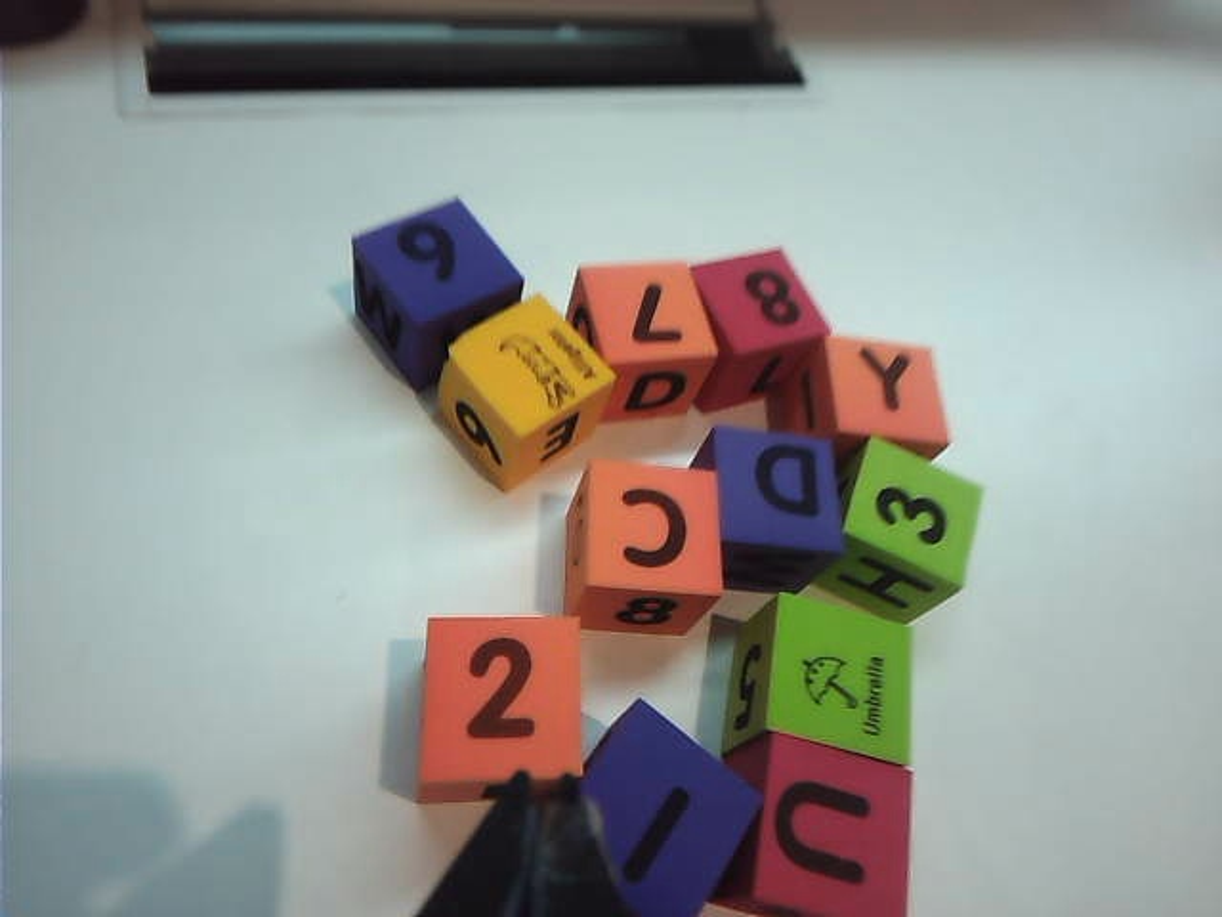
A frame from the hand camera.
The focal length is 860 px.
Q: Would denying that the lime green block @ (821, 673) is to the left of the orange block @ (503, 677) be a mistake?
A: no
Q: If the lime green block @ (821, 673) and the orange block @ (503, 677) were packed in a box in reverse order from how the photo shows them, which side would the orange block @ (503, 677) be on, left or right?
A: right
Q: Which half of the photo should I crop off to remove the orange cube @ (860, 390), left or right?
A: right
